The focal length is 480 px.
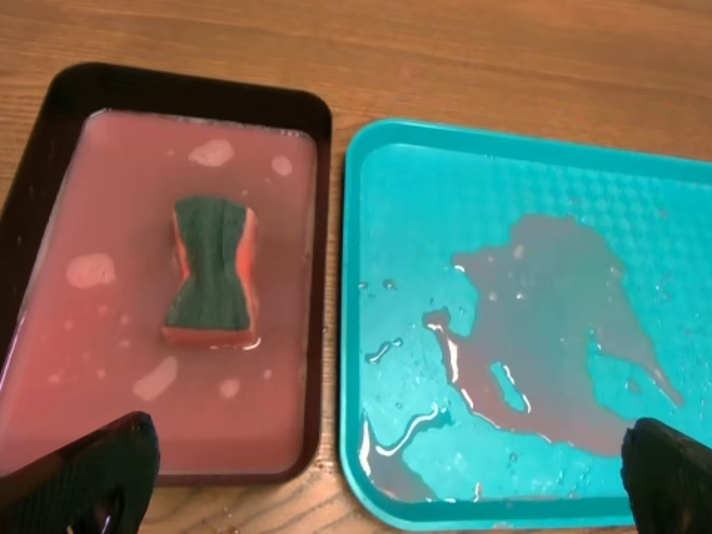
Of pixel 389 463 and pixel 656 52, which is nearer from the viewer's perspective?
pixel 389 463

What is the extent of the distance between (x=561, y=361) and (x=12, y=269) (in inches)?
14.17

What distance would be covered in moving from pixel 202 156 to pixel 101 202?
2.96 inches

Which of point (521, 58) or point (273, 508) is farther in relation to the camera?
point (521, 58)

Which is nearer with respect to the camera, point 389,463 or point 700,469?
point 700,469

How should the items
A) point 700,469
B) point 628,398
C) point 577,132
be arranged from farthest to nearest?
point 577,132 > point 628,398 > point 700,469

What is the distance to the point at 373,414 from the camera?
305 millimetres

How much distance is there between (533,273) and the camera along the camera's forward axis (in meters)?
0.368

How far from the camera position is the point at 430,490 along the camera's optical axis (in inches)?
11.42

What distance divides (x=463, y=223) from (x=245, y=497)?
0.802ft

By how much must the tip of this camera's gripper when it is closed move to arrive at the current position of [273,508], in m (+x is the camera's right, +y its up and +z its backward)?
(-0.053, -0.103, -0.181)

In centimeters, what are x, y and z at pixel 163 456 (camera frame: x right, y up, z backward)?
(-10.7, -10.6, -27.8)

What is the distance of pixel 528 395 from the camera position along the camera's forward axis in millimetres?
325

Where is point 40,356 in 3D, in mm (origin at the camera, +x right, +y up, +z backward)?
(-182, -52, -291)

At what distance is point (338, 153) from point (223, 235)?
0.420 feet

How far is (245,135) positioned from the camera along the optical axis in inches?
14.96

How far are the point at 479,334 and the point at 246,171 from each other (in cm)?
20.9

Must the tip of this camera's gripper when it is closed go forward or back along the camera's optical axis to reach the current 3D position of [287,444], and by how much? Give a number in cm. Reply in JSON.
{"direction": "forward", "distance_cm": 19.5}

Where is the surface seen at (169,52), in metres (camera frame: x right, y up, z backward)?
(-0.154, 0.179, -0.412)

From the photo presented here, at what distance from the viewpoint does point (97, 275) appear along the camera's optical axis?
316 mm

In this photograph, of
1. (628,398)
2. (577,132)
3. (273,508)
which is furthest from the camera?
(577,132)

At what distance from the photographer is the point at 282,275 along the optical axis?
33.6 centimetres

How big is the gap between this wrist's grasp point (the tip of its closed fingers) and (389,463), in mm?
217

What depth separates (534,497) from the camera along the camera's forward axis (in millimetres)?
297

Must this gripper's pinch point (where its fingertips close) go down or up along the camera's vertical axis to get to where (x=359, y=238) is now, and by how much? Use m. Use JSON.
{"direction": "up", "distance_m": 0.055}

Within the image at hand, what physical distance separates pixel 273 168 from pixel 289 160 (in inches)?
0.56

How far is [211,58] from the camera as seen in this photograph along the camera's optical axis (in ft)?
1.365
